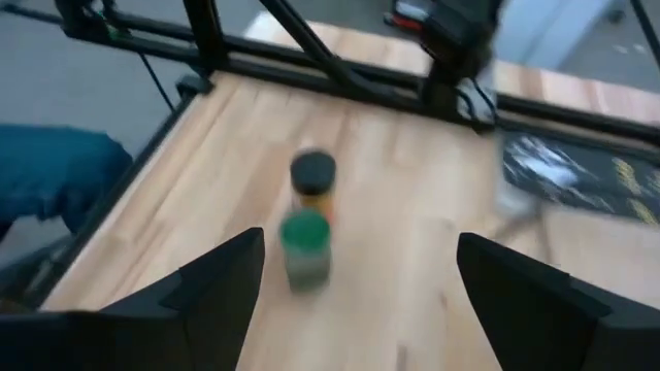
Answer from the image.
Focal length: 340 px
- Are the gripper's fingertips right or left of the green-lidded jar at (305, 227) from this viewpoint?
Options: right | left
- right
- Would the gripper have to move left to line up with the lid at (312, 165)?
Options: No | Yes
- Yes
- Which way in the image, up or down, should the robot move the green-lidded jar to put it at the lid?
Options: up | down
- up
